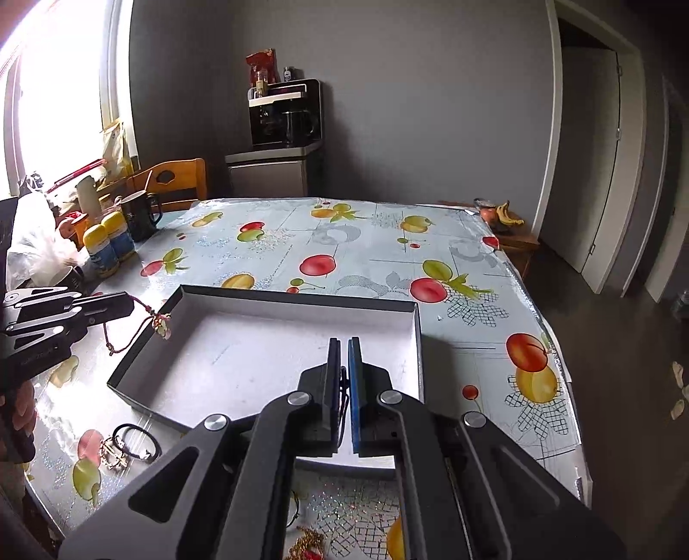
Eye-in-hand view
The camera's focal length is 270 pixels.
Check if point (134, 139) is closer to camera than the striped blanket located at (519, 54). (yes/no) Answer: This image doesn't seem to have a striped blanket in it.
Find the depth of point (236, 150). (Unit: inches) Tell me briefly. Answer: That's 53.6 inches.
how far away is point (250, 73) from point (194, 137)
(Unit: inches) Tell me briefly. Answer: ~18.8 inches
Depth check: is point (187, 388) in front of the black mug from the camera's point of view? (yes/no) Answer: yes
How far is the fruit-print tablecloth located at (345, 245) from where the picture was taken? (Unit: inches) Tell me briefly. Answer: It's about 17.4 inches away.
